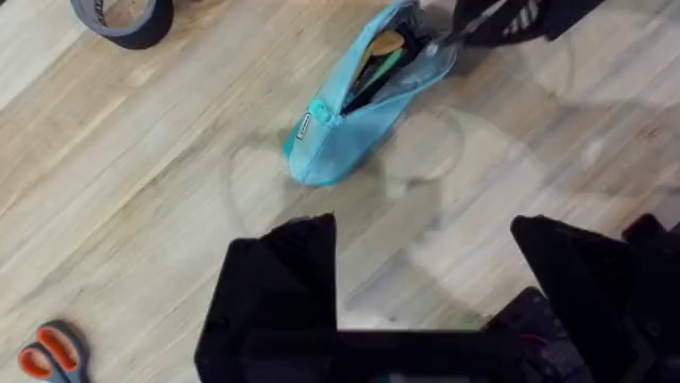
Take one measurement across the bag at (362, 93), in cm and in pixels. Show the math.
Actual size ≈ 22.7 cm
Edge pixels: (289, 169), (427, 27)
Size in pixels = √((427 - 289)² + (169 - 27)²) = 198 px
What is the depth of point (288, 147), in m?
0.47
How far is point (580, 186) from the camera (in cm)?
49.9
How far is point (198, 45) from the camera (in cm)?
47.2
